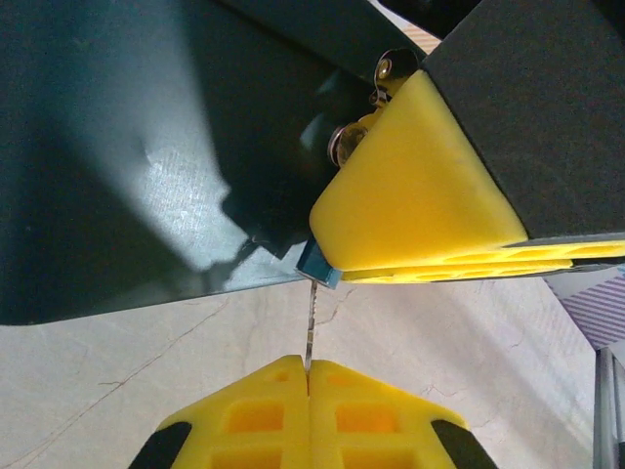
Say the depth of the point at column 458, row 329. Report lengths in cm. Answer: ~31.7 cm
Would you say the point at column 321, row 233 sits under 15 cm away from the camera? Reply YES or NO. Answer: YES
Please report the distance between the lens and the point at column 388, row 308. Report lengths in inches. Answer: ~10.6 in
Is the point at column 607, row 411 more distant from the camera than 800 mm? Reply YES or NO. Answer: NO
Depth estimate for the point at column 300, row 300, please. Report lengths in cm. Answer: ~21.9 cm
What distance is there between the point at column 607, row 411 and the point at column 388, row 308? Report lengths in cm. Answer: ~37.1 cm
